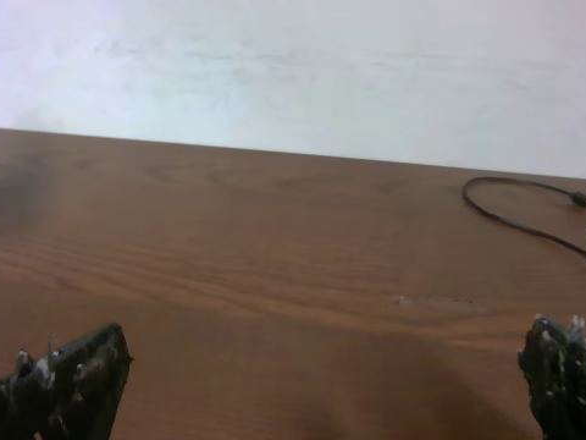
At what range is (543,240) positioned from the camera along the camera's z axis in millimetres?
421

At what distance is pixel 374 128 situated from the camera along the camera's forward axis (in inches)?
23.01

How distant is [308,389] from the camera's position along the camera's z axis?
0.28 metres

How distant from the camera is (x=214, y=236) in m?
0.43

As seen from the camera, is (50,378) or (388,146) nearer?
(50,378)

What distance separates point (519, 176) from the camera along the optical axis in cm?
55.6

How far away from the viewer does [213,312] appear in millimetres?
339

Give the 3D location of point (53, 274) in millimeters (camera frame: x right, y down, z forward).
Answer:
(-225, 51, 385)

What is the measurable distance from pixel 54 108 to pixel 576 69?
79.8 cm

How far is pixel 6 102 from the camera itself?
27.97 inches

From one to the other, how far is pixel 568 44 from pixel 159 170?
1.857ft

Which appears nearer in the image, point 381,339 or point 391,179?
point 381,339

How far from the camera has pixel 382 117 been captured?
572 mm

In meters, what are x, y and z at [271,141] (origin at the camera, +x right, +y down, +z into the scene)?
(-0.033, -0.125, 0.633)

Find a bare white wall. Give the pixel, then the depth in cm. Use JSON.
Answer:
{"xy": [296, 73], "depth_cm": 56.9}

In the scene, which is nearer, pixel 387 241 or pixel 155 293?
pixel 155 293

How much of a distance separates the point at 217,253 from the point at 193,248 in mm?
27

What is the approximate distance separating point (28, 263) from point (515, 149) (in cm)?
61.5
